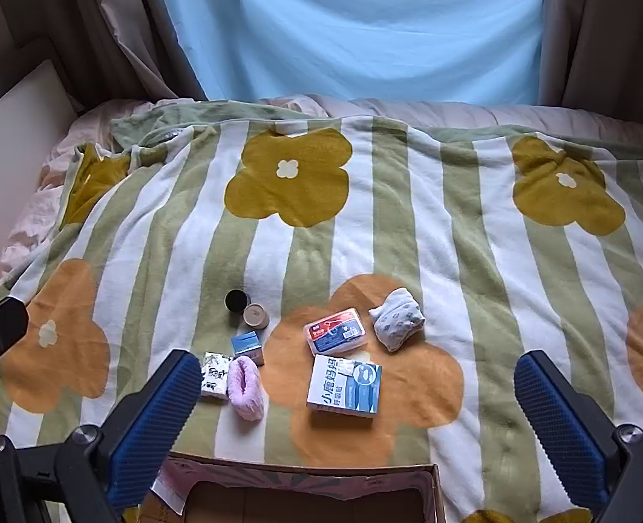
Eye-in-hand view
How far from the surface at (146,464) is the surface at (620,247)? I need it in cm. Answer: around 70.8 cm
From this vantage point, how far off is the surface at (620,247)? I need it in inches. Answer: around 19.5 in
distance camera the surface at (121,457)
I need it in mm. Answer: around 68 mm
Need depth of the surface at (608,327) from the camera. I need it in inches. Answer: around 16.7 in
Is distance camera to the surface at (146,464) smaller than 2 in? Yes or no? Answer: no
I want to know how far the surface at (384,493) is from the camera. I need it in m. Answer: around 0.379 m
